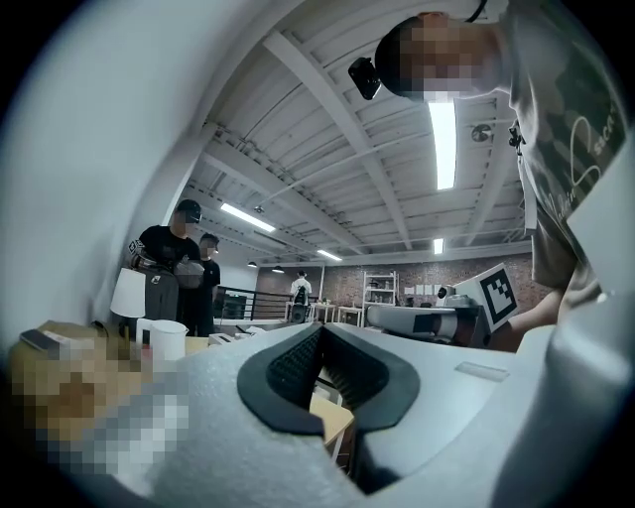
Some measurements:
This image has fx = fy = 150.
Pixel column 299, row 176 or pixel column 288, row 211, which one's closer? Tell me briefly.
Pixel column 299, row 176.

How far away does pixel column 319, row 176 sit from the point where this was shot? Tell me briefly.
Looks like 7.8 ft.

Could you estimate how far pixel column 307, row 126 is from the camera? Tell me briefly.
About 5.0 ft.

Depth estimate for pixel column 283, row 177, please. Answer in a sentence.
Its depth is about 8.1 ft.

